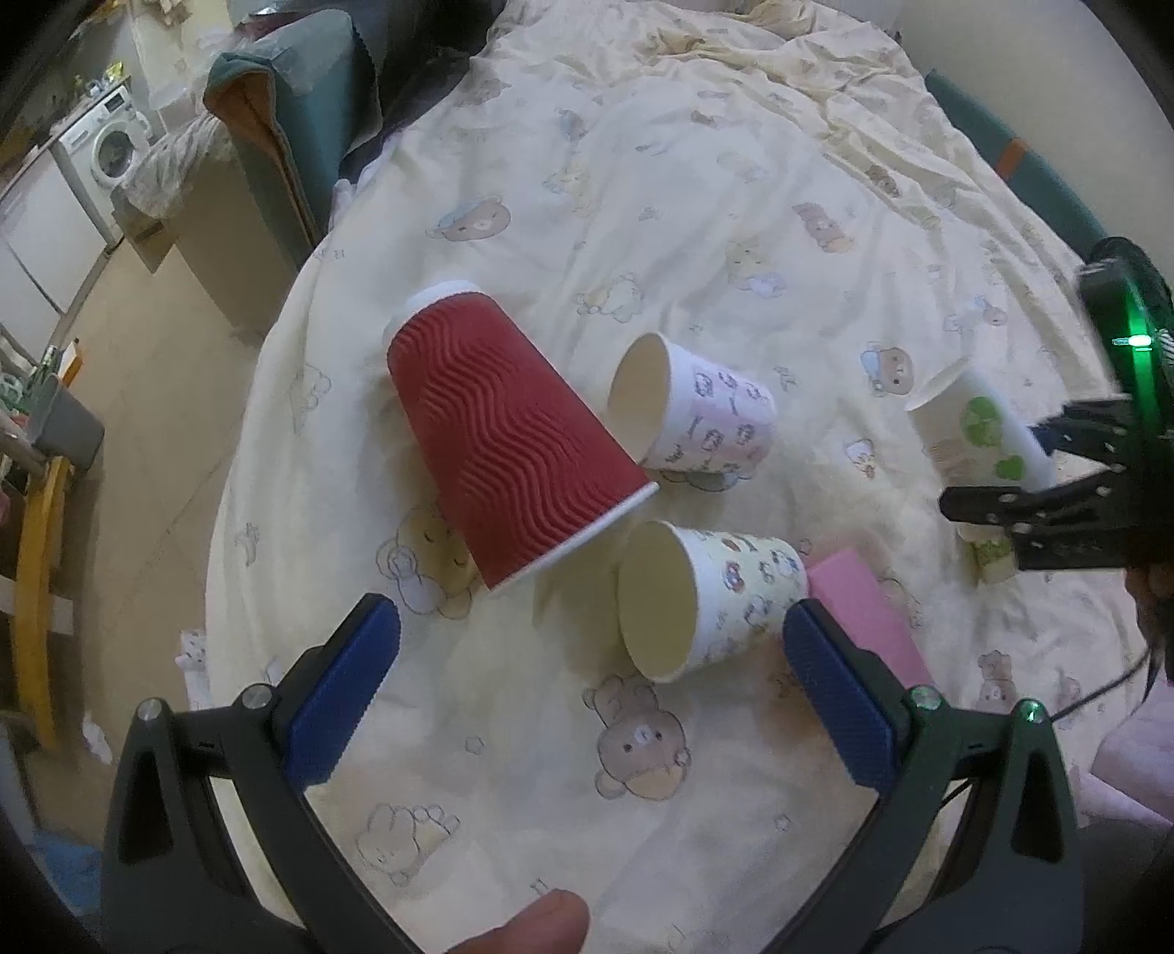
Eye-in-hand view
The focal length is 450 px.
What's the ribbed red cup @ 527,472's width? Give it in meters.
0.067 meters.
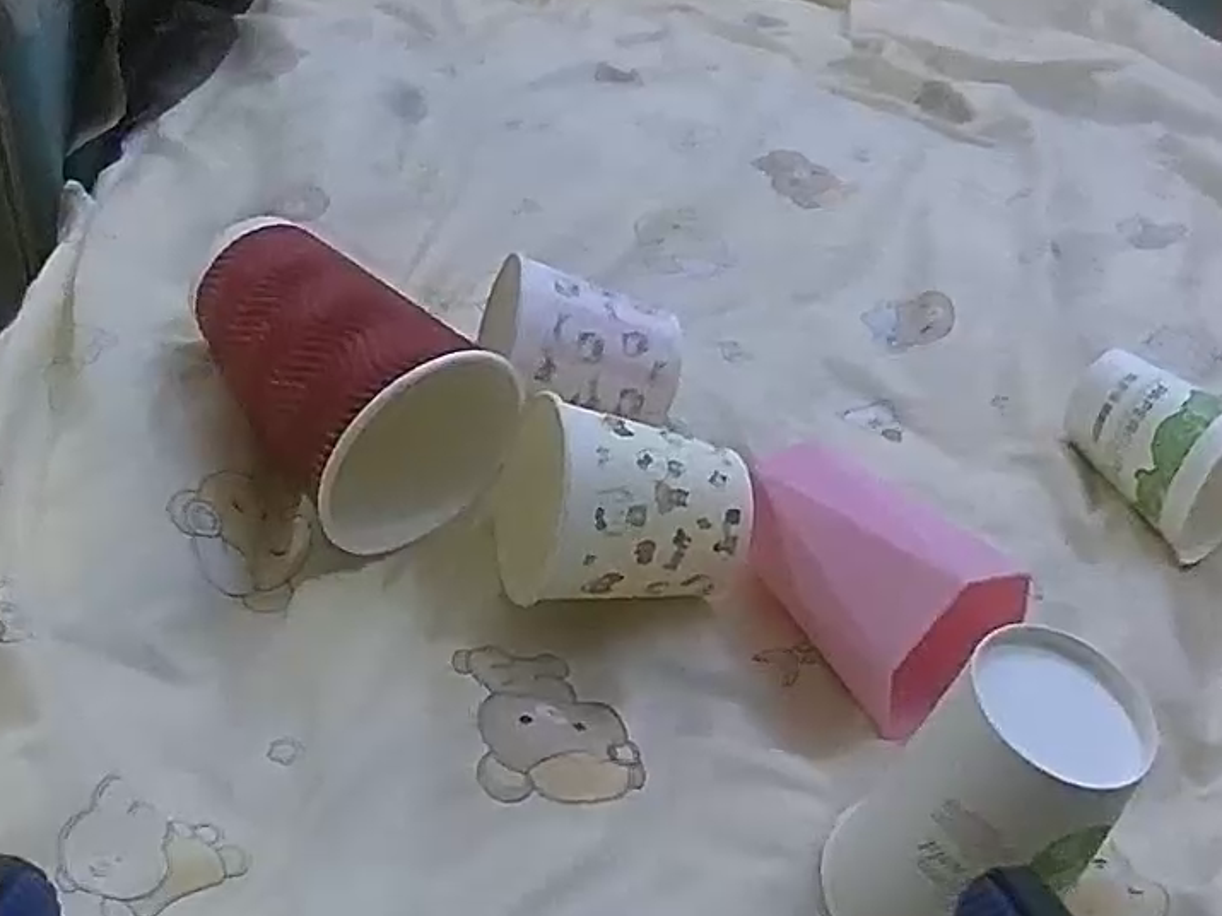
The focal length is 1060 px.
What's the red ribbed cup @ 368,400's width? Give it in meters.
0.075 meters.
